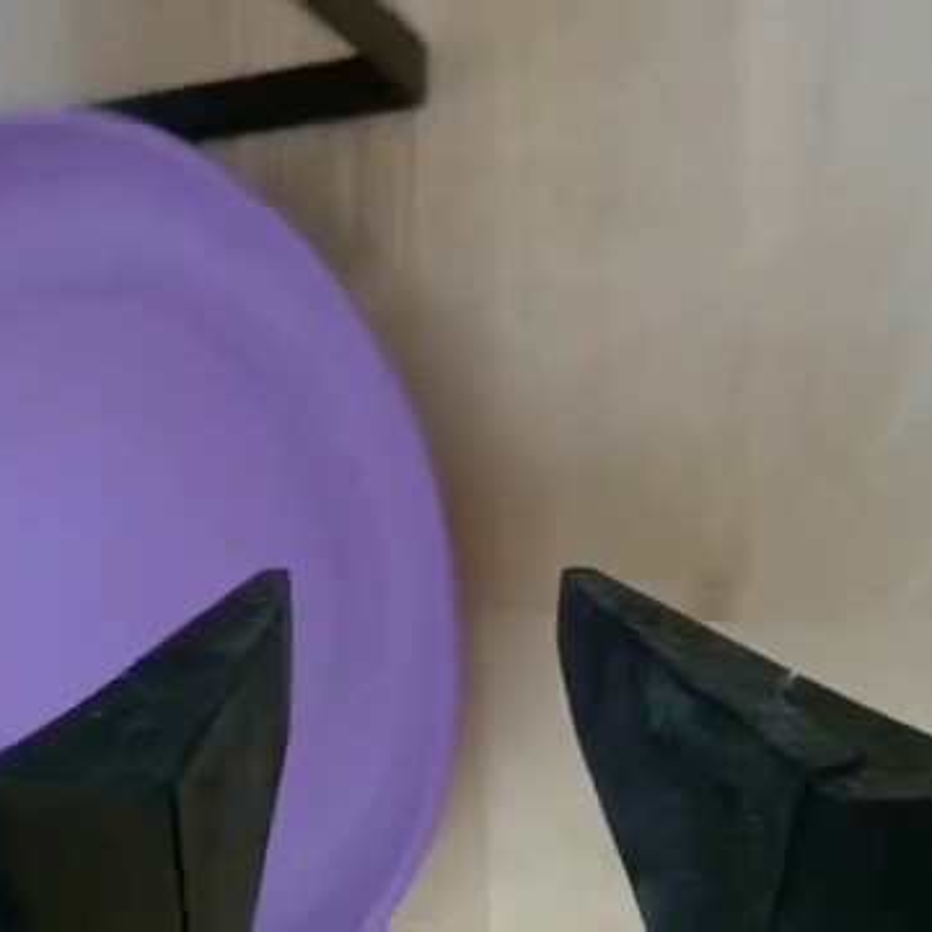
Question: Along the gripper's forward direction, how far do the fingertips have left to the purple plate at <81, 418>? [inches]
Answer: ~3.7 in

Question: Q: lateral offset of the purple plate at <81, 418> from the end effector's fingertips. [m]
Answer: left 0.075 m

